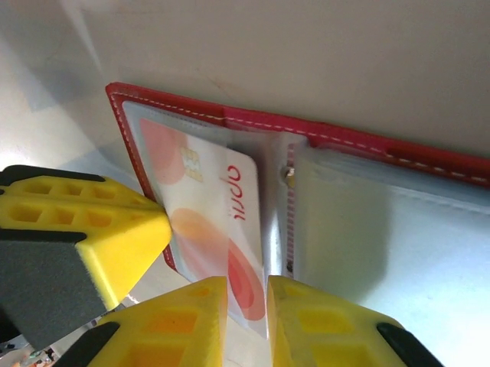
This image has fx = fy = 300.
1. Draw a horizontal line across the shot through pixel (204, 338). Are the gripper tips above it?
Yes.
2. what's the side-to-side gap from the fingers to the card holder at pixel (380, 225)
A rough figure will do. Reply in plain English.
Relative to the jaws, the side-to-side position of the card holder at pixel (380, 225) is 3 centimetres to the right.
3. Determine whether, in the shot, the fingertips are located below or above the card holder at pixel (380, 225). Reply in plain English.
In the shot, the fingertips are below the card holder at pixel (380, 225).
